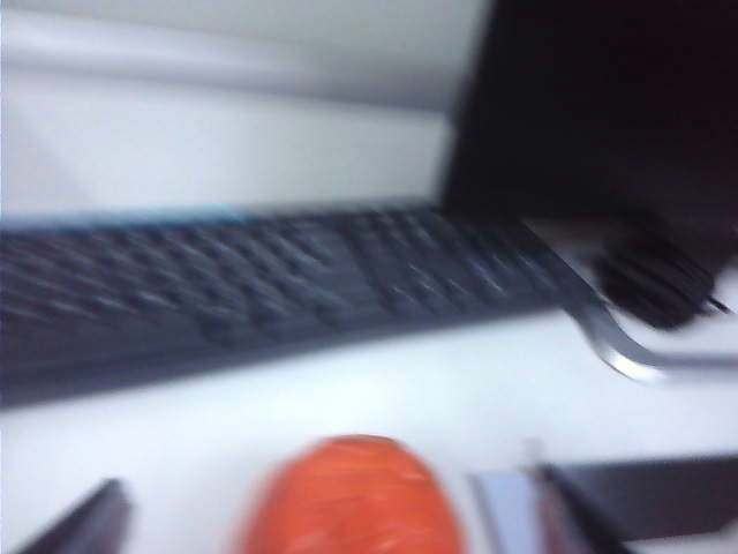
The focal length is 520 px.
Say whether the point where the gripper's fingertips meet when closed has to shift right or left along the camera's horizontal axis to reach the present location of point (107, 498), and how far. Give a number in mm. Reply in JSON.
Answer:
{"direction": "left", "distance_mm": 36}

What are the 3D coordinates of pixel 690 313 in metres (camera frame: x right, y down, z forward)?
(0.212, 0.024, 0.358)

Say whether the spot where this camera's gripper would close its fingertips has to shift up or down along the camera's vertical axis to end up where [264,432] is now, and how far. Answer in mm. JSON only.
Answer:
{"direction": "down", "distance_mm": 34}

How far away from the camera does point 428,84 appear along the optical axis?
1.451 feet

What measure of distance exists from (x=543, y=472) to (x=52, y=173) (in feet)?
1.32

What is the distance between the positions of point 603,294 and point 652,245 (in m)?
0.06

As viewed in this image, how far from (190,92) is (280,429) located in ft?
0.90

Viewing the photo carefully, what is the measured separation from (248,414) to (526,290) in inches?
7.39

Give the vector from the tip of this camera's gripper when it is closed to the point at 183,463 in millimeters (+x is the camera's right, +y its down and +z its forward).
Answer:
(-74, 41, 130)

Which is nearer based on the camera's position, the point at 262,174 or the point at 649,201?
the point at 649,201

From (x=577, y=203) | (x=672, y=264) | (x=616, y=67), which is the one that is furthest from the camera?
(x=672, y=264)

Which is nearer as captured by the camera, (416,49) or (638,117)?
(638,117)

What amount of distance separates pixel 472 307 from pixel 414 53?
0.23 m

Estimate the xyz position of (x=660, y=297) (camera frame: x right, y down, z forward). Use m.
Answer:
(0.190, 0.013, 0.356)

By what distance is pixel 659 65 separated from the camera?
252mm

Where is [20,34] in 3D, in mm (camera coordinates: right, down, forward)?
(-239, -163, 347)

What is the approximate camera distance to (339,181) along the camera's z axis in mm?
463

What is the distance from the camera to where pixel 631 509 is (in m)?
0.24

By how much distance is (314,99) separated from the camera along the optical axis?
1.378 feet

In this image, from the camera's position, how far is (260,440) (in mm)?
240

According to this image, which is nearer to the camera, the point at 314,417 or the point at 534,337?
the point at 314,417

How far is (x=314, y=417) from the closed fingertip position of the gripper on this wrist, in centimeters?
16.5

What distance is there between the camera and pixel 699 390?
0.32 meters

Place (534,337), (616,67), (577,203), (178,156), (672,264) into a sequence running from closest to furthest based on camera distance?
(616,67), (577,203), (534,337), (672,264), (178,156)

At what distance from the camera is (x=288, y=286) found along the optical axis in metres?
0.30

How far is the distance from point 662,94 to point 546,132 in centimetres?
6.0

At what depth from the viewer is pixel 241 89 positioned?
0.40m
